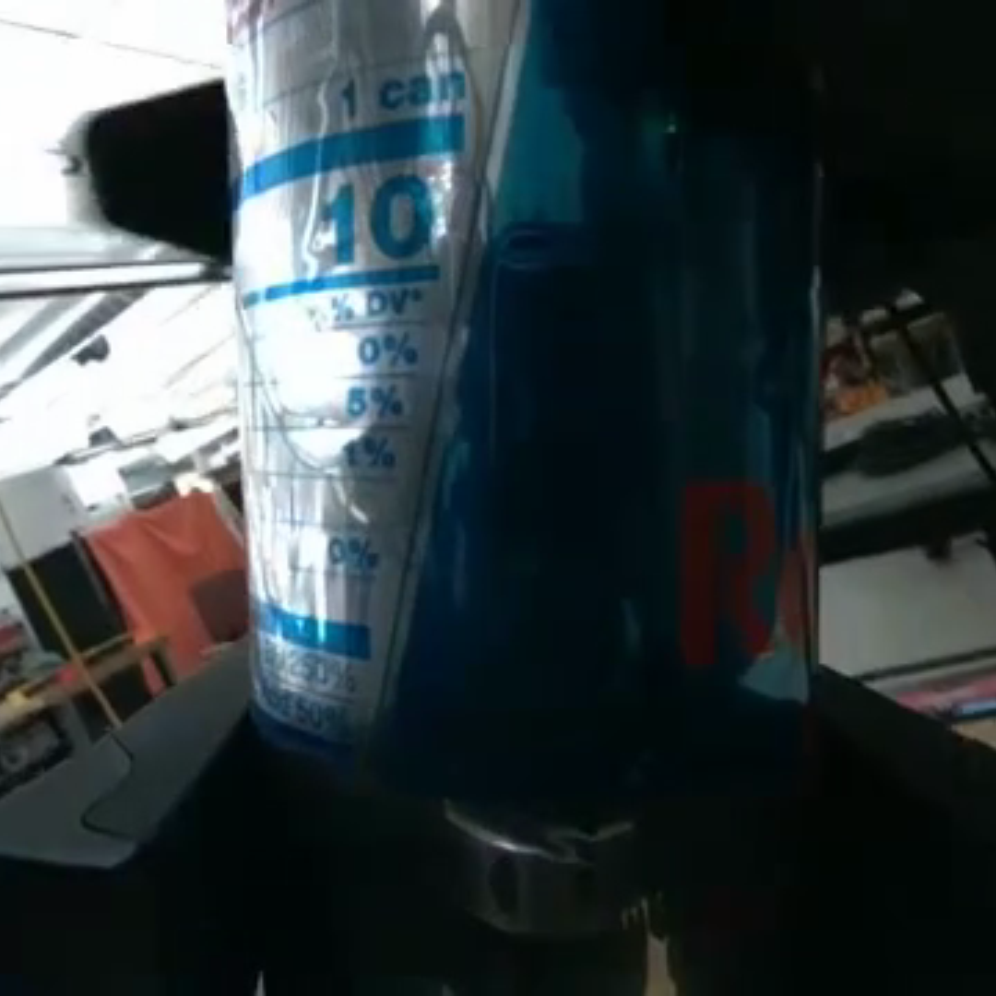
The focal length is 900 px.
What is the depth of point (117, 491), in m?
5.205
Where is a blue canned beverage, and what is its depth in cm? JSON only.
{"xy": [527, 286], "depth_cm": 6.2}
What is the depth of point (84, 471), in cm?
513.2
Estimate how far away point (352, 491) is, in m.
0.068
